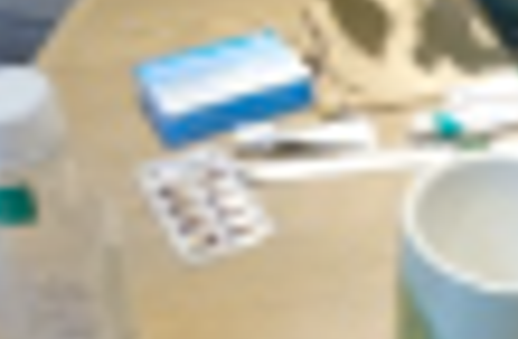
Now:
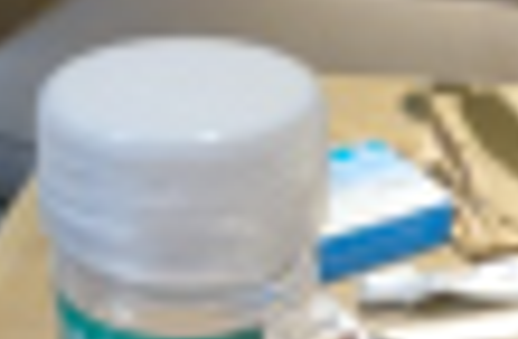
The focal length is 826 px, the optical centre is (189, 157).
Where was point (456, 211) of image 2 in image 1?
[315, 83]
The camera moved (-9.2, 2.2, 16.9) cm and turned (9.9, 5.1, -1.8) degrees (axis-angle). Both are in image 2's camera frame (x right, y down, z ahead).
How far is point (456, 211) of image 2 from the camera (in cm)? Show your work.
Same point in image 1: (315, 83)
Lens distortion: too large to triangulate
Depth ≈ 39.0 cm
